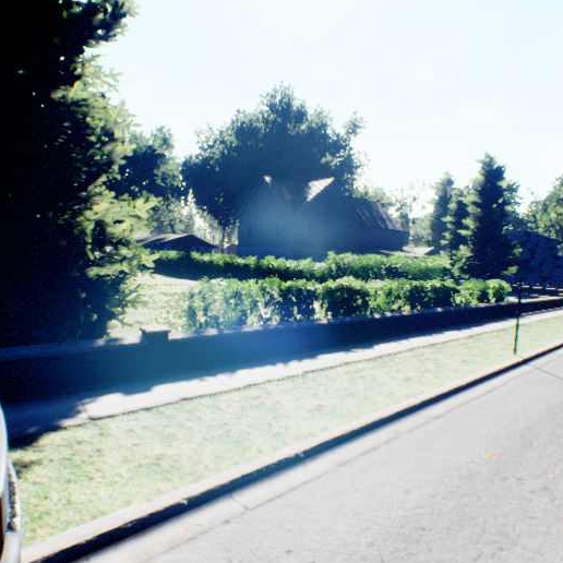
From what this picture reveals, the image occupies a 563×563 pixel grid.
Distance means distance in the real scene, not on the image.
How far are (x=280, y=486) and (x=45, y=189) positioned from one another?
6193 mm

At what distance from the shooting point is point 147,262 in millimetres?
7575

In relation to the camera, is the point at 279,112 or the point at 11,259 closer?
the point at 11,259

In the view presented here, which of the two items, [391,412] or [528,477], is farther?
[391,412]

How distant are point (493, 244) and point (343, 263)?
29025 mm

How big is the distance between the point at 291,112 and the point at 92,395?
5613 cm

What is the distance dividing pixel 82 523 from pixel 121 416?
201 cm

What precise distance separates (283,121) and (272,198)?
22.9m

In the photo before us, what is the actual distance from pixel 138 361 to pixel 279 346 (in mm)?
3398

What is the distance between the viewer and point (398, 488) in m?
3.97

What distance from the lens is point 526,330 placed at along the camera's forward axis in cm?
1448

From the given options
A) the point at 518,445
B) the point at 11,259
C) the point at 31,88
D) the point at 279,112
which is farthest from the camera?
the point at 279,112

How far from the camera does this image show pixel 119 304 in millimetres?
6136

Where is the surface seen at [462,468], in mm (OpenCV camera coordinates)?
(2239, 2313, 4432)

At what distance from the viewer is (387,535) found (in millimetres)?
3278

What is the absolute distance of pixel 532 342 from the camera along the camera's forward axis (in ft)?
39.7

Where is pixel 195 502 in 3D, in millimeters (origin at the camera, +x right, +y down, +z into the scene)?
(-845, 2169, 3484)

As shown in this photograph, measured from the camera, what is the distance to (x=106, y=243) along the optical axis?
644 centimetres

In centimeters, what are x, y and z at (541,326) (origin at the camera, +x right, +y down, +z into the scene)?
(1145, 196, 1561)

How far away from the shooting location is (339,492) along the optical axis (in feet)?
12.6

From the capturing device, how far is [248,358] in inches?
316

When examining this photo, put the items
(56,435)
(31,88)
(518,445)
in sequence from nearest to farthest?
(56,435), (518,445), (31,88)
